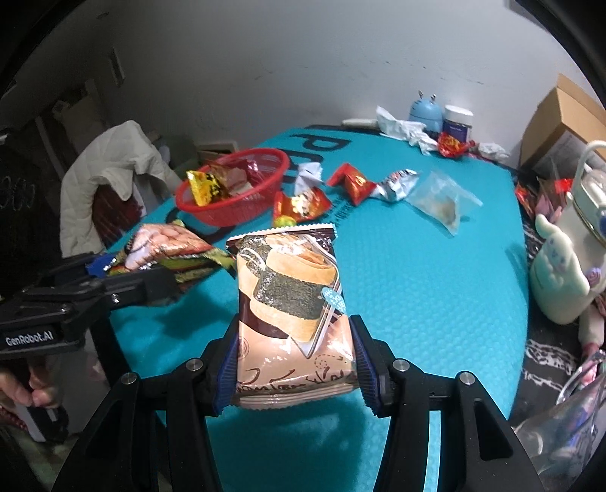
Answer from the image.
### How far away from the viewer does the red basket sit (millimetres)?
Roughly 280 millimetres from the viewpoint.

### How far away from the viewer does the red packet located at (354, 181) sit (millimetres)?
Roughly 295 millimetres from the viewpoint.

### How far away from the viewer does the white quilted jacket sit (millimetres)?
Roughly 562 millimetres from the viewpoint.

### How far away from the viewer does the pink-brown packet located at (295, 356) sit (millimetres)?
Roughly 96 millimetres from the viewpoint.

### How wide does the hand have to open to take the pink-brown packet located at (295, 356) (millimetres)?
It measures about 51 millimetres.

